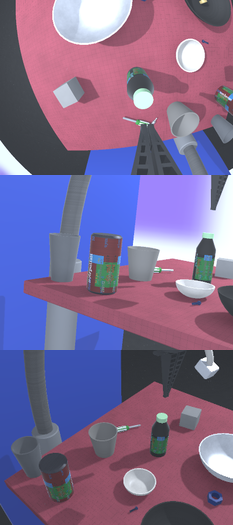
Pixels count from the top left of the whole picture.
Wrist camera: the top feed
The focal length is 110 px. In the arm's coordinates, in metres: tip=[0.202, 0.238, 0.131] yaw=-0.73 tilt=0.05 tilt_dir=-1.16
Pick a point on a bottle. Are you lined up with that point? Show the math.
Bottle: pixel (140, 86)
Where the gripper would land: (140, 100)
Offset right in the image ≈ 0.000 m
Offset up in the image ≈ 0.015 m
Image right, in the arm's axes = (cos(yaw), sin(yaw)) = (cos(-0.73), sin(-0.73)) = (0.745, -0.667)
Image up, in the arm's axes = (-sin(yaw), cos(yaw)) = (0.667, 0.745)
Move = offset right · image right + offset up · image up = 0.000 · (0.745, -0.667) + 0.015 · (0.667, 0.745) = (0.010, 0.011) m
Target = tip + move = (0.202, 0.238) + (0.010, 0.011) = (0.212, 0.249) m
Length of the move = √(0.010² + 0.011²) = 0.015 m
Lined up (within 0.02 m)? 0.015 < 0.02, so yes
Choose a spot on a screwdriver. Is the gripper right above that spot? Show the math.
Screwdriver: pixel (137, 121)
Where the gripper would land: (140, 100)
Offset right in the image ≈ 0.009 m, ignoring height (the point only appears left of the landing spot because of the viewpoint)
Offset up in the image ≈ -0.137 m
Image right, in the arm's axes = (cos(yaw), sin(yaw)) = (cos(-0.73), sin(-0.73)) = (0.745, -0.667)
Image up, in the arm's axes = (-sin(yaw), cos(yaw)) = (0.667, 0.745)
Move = offset right · image right + offset up · image up = 0.009 · (0.745, -0.667) + (-0.137) · (0.667, 0.745) = (-0.085, -0.108) m
Target = tip + move = (0.202, 0.238) + (-0.085, -0.108) = (0.117, 0.130) m
Length of the move = √((-0.085)² + (-0.108)²) = 0.137 m
Lined up (within 0.02 m)? 0.137 ≥ 0.02, so no
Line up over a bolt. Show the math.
Bolt: pixel (204, 41)
Where the gripper would land: (140, 100)
Offset right in the image ≈ 0.193 m
Offset up in the image ≈ 0.113 m
Image right, in the arm's axes = (cos(yaw), sin(yaw)) = (cos(-0.73), sin(-0.73)) = (0.745, -0.667)
Image up, in the arm's axes = (-sin(yaw), cos(yaw)) = (0.667, 0.745)
Move = offset right · image right + offset up · image up = 0.193 · (0.745, -0.667) + 0.113 · (0.667, 0.745) = (0.219, -0.045) m
Target = tip + move = (0.202, 0.238) + (0.219, -0.045) = (0.421, 0.193) m
Length of the move = √(0.219² + (-0.045)²) = 0.224 m
Already lined up (within 0.02 m)? 0.224 ≥ 0.02, so no
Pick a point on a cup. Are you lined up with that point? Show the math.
Cup: pixel (183, 122)
Where the gripper would land: (140, 100)
Offset right in the image ≈ 0.152 m
Offset up in the image ≈ -0.131 m
Image right, in the arm's axes = (cos(yaw), sin(yaw)) = (cos(-0.73), sin(-0.73)) = (0.745, -0.667)
Image up, in the arm's axes = (-sin(yaw), cos(yaw)) = (0.667, 0.745)
Move = offset right · image right + offset up · image up = 0.152 · (0.745, -0.667) + (-0.131) · (0.667, 0.745) = (0.026, -0.199) m
Target = tip + move = (0.202, 0.238) + (0.026, -0.199) = (0.228, 0.039) m
Length of the move = √(0.026² + (-0.199)²) = 0.201 m
Lined up (within 0.02 m)? 0.201 ≥ 0.02, so no
